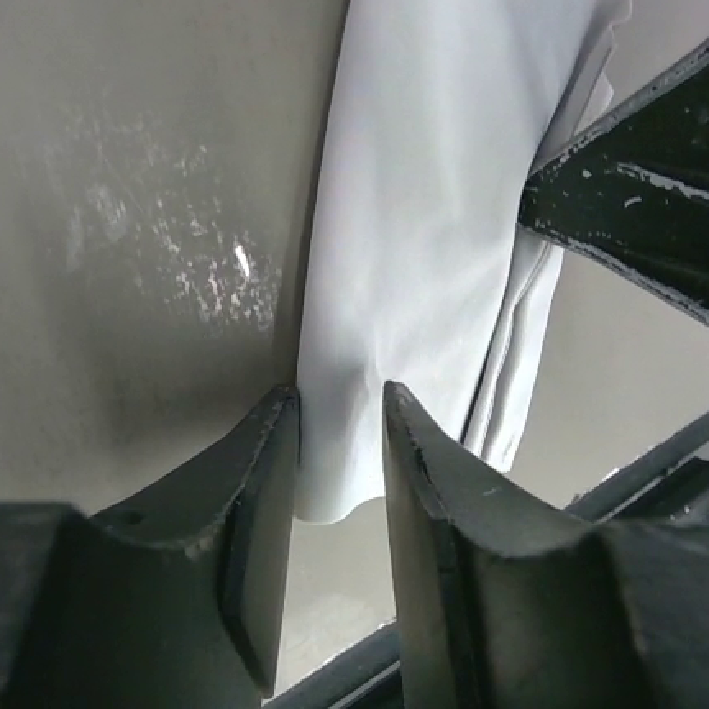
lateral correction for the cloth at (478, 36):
right
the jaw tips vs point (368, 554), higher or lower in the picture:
higher
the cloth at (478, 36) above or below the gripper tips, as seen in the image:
above
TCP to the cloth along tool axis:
0.068 meters
